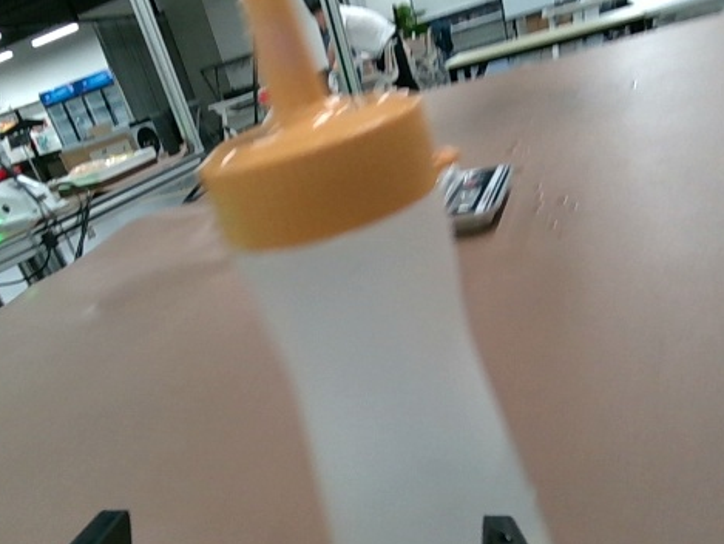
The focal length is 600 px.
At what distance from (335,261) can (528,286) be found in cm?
29.9

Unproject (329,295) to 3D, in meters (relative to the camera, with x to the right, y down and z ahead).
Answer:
(-0.007, 0.005, 0.126)

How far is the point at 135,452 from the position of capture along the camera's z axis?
0.336 m

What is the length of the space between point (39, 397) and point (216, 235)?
36.5 centimetres

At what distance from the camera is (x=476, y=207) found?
524 mm

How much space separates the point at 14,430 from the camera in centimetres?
40.7

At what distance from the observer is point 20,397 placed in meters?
0.457

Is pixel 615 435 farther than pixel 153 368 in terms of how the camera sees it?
No

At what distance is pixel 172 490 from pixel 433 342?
0.692 ft

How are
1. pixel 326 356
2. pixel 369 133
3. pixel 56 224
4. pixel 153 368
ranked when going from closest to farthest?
pixel 369 133 < pixel 326 356 < pixel 153 368 < pixel 56 224

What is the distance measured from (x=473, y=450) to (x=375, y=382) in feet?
0.145

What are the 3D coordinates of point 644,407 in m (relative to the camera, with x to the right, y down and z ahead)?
(0.123, 0.059, 0.257)

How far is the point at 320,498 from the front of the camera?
25.8 cm

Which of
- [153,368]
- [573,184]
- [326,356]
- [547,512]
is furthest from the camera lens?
[573,184]

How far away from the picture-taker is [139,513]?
28.1cm

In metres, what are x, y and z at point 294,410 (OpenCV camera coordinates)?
(-0.038, 0.078, 0.332)

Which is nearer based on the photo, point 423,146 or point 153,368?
point 423,146

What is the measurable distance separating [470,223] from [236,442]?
29.0cm

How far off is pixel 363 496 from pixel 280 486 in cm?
13.5

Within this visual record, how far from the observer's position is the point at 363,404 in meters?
0.139

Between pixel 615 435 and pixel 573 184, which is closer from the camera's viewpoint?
pixel 615 435

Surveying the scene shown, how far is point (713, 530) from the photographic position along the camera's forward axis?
19.2 centimetres

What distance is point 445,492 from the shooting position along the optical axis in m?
0.153
